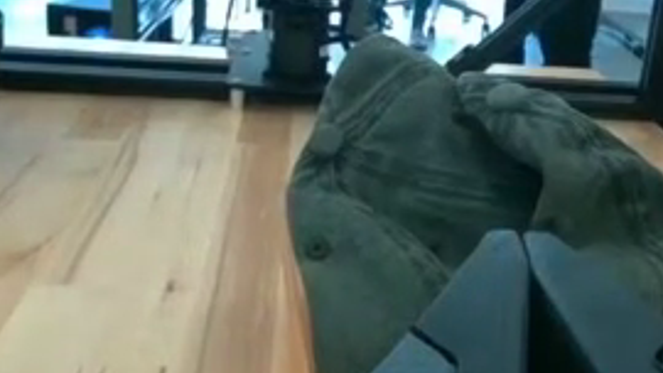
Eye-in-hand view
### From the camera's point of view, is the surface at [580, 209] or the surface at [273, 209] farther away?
surface at [273, 209]

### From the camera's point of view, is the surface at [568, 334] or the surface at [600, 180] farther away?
surface at [600, 180]

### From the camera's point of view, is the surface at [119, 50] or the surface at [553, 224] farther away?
surface at [119, 50]

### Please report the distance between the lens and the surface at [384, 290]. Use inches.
12.1

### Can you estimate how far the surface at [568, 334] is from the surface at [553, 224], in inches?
9.0

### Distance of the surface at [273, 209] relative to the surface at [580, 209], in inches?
11.8

